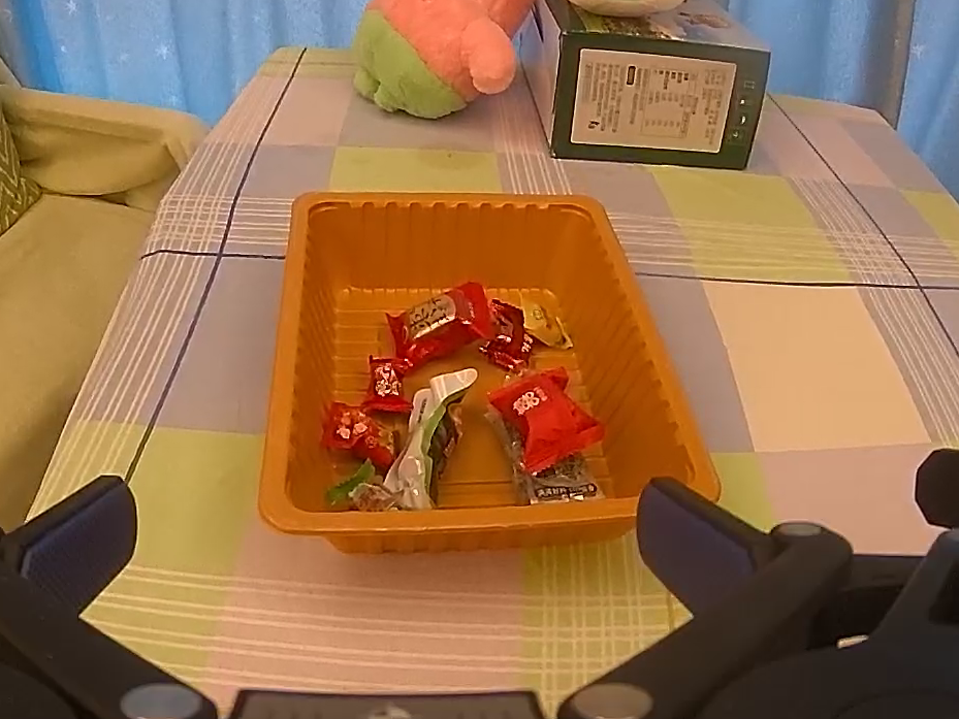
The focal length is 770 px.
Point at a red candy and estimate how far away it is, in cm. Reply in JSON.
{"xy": [537, 405], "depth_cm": 39.5}
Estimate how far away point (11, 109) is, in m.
1.246
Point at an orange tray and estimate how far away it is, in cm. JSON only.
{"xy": [364, 256], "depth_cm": 53.5}
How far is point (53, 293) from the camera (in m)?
1.072
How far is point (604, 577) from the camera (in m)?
0.368
